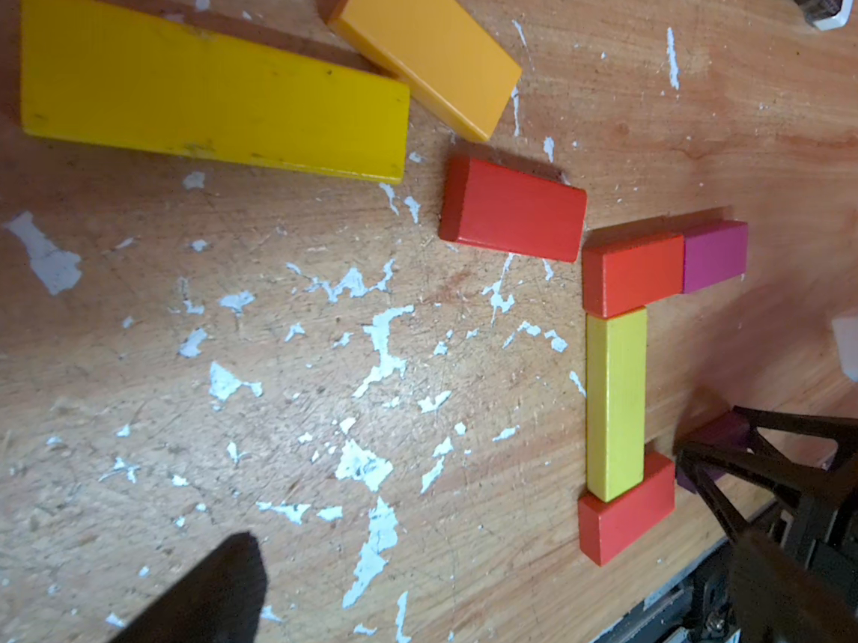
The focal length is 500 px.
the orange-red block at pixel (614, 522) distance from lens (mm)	253
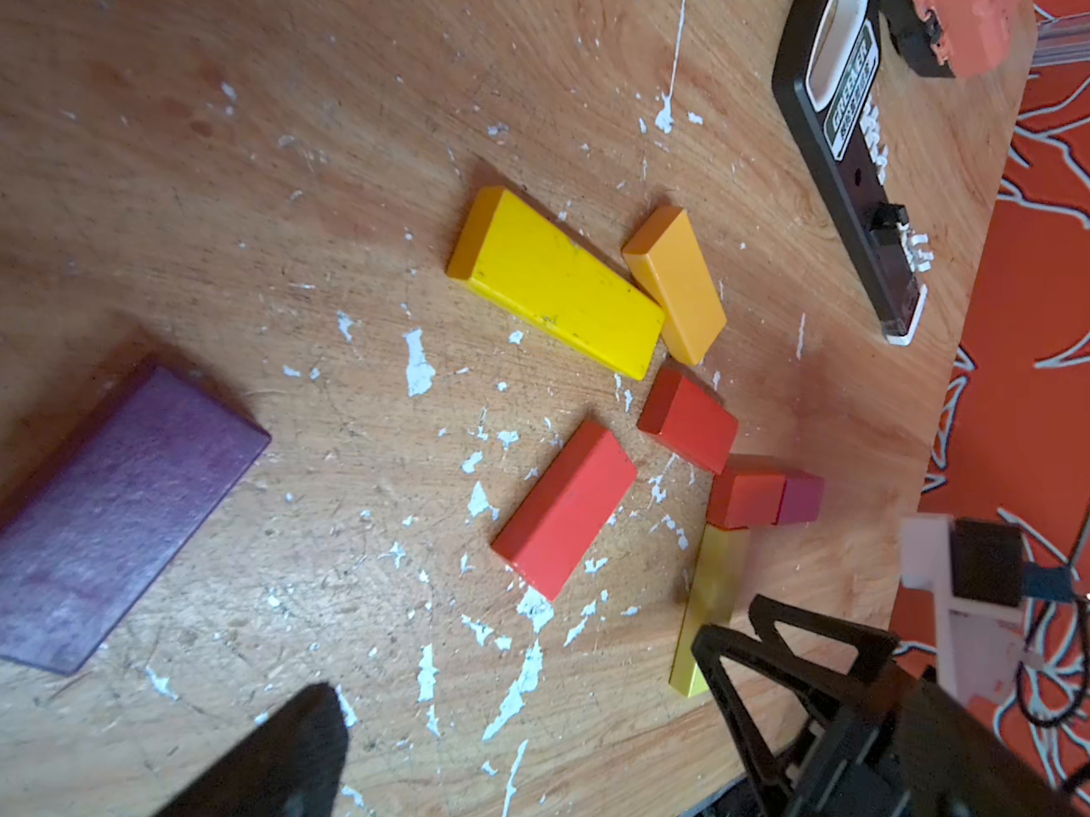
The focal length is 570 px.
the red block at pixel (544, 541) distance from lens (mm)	212
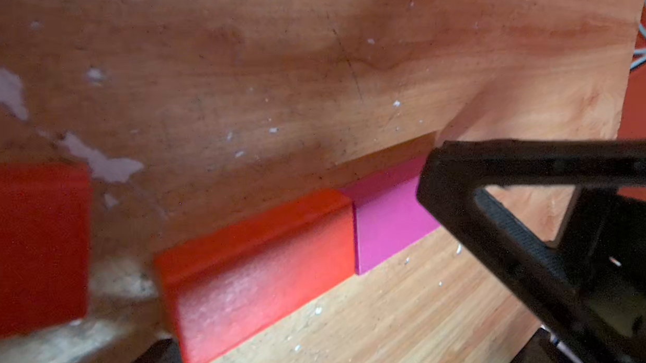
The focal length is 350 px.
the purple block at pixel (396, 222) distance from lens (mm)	134
